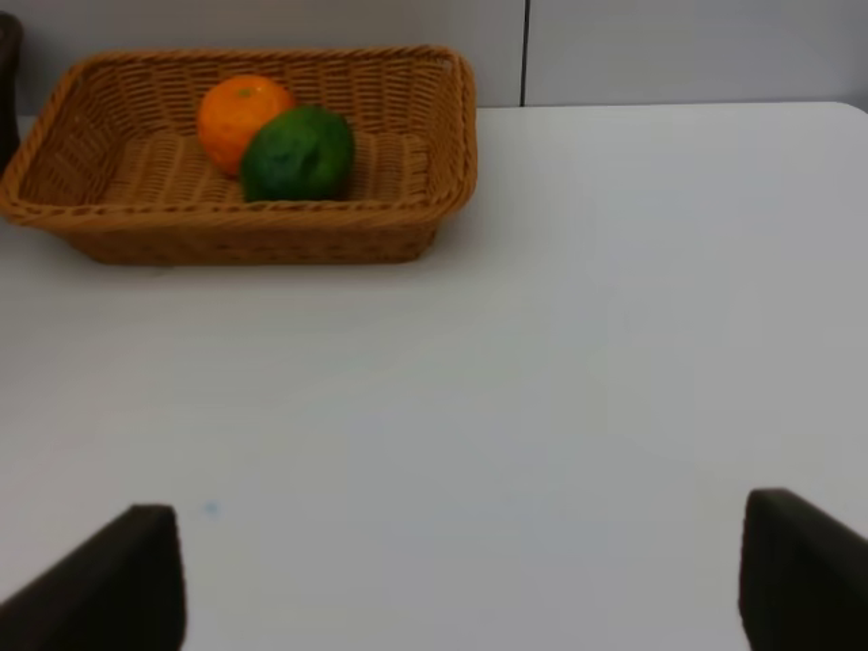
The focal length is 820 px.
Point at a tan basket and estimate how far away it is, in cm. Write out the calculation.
Position in the image: (246, 243)
Opposite edges: (10, 159), (477, 154)
Span in the image = √((477 − 10)² + (159 − 154)²) = 467 px
Actual span ≈ 30.0 cm
Depth = focal length × actual span / span in the image = 820 × 30.0 / 467 = 52.7 cm
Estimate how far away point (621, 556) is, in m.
0.404
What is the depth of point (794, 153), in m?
0.622
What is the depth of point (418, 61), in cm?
62.4
